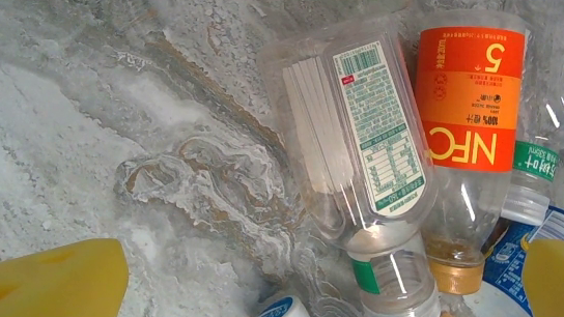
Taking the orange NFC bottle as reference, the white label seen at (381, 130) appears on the left side in the photo.
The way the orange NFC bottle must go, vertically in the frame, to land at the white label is down.
